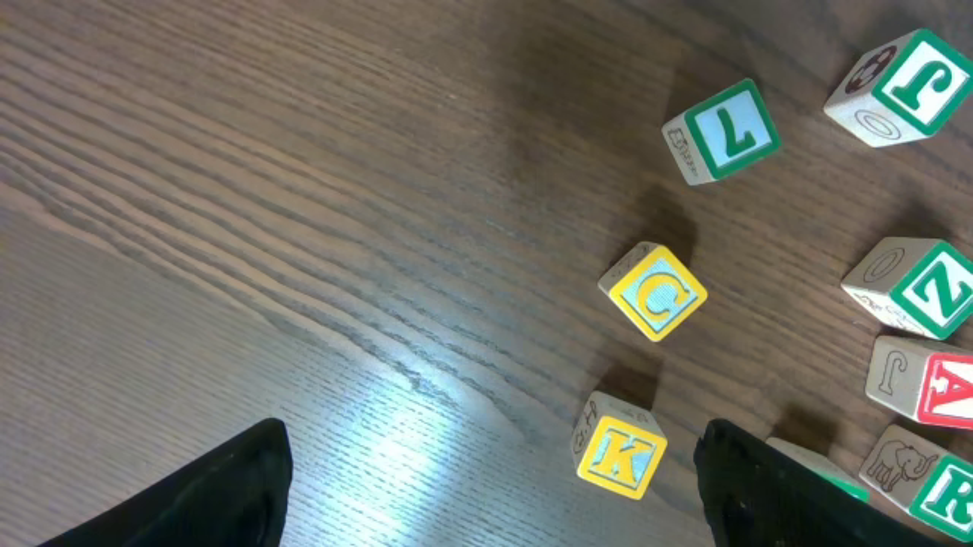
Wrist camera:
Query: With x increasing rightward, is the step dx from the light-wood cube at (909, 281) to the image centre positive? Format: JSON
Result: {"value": "no"}
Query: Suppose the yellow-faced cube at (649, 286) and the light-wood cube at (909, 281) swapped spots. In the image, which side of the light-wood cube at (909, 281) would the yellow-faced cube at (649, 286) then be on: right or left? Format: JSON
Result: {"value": "right"}
